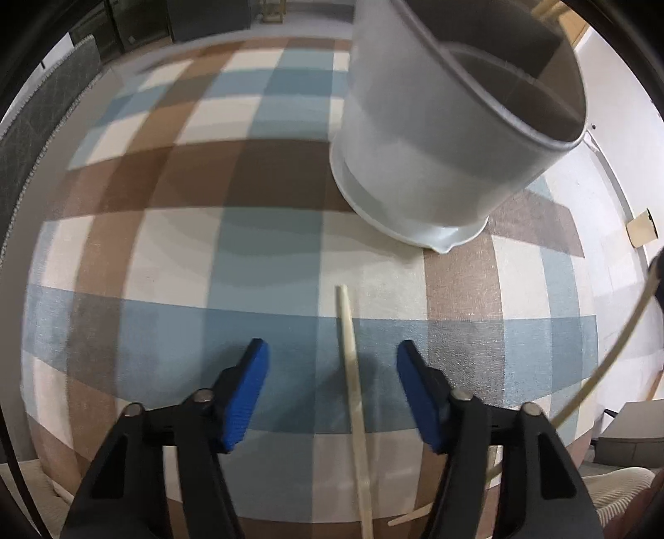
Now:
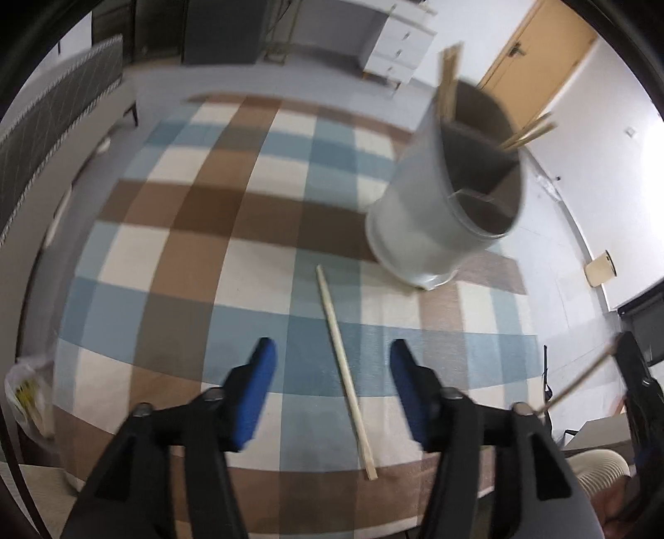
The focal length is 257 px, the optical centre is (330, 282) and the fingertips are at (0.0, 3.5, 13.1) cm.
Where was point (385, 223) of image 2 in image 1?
[351, 149]
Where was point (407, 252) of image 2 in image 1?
[392, 188]
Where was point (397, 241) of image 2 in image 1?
[372, 171]
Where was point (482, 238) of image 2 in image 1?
[534, 144]
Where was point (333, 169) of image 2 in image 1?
[295, 97]
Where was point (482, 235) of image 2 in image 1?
[534, 138]
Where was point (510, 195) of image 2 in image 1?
[565, 87]
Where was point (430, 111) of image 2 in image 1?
out of view
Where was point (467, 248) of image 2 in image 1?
[504, 173]
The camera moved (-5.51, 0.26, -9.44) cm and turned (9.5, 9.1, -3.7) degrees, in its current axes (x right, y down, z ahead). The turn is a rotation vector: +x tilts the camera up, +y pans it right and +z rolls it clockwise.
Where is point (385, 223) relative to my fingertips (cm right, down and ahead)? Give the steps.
In image 1: (351, 149)
Lens distortion: large, but it has little effect on this depth
With the camera's turn undone = (351, 149) rotated by (-9.5, -9.1, 3.7) degrees = (317, 200)
Disparity in x = 317 - 385 = -68 px
Pixels from centre = 317 - 330 = -13 px
Depth = (focal length × move right - pixels from centre × move ahead) / disparity = (257 × (-5.51) - (-13) × (-9.44)) / (-68) = (-1416.07 - 122.72) / (-68) = -1538.79 / (-68) = 22.6 cm
Right of the camera ≈ 5.0 cm
Down from the camera ≈ -5.4 cm
Offset = (right, down, depth) - fingertips = (5.0, -5.4, 22.6) - (0.0, 3.5, 13.1) = (5.0, -8.9, 9.5) cm
Between the fingers? no
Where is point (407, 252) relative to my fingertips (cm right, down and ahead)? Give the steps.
In image 1: (392, 188)
Lens distortion: small
With the camera's turn undone = (392, 188) rotated by (-9.5, -9.1, 3.7) degrees = (352, 238)
Disparity in x = 352 - 407 = -55 px
Pixels from centre = 352 - 330 = 22 px
Depth = (focal length × move right - pixels from centre × move ahead) / disparity = (257 × (-5.51) - 22 × (-9.44)) / (-55) = (-1416.07 - (-207.68)) / (-55) = -1208.39 / (-55) = 22.0 cm
Right of the camera ≈ 6.8 cm
Down from the camera ≈ -2.7 cm
Offset = (right, down, depth) - fingertips = (6.8, -2.7, 22.0) - (0.0, 3.5, 13.1) = (6.8, -6.2, 8.9) cm
Between the fingers? no
